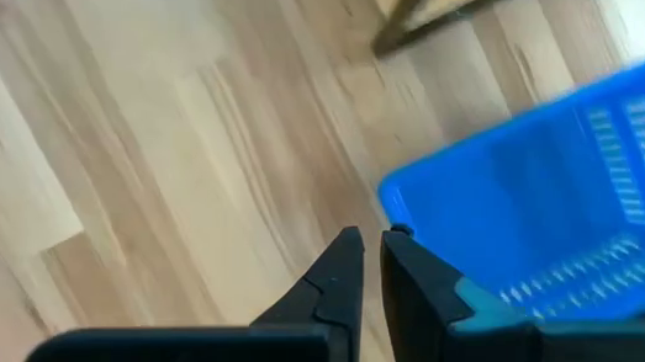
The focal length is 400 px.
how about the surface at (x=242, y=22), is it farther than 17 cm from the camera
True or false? true
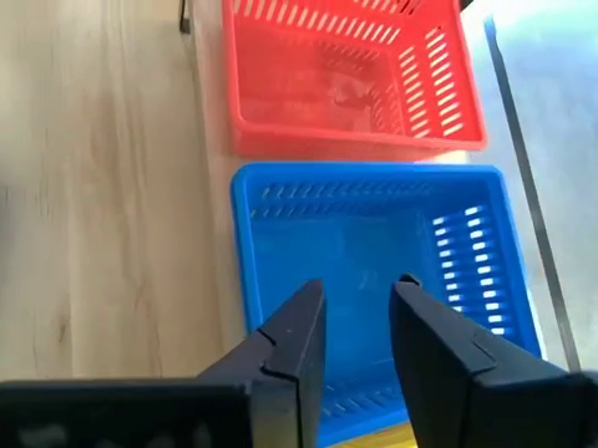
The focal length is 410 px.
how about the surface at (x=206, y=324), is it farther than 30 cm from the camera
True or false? false
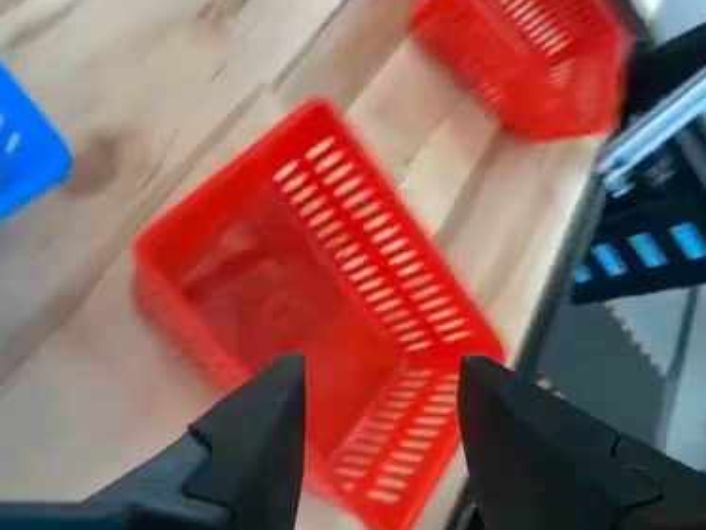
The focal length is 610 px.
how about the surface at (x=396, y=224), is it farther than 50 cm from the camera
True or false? false
